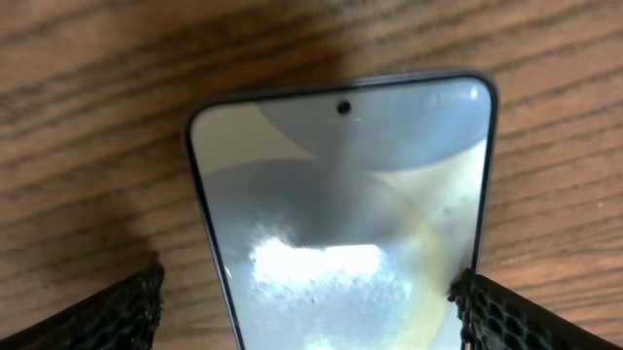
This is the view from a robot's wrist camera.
> Length of the straight line joining the phone at pixel (341, 194) and the point at (267, 335) (mm)? Answer in JSON.
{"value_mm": 54}
> Could you estimate how far the point at (472, 24) is from the camera (mm)? Answer in JSON.
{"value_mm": 76}
> Could you estimate how far the point at (466, 332) is from the camera (mm)? Answer in JSON.
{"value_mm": 94}
> Depth to the point at (267, 335), please. (Unit: mm) Answer in JSON.
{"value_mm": 100}
> How far back from the lens is the phone at pixel (341, 194) (mm)? Answer in JSON.
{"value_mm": 82}
> The point at (583, 100) is how far from the camera (mm)? Answer in JSON.
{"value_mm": 87}
> What is the Euclidean distance between the point at (46, 71) and the point at (472, 24) (mm)? Answer in JSON.
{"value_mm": 101}
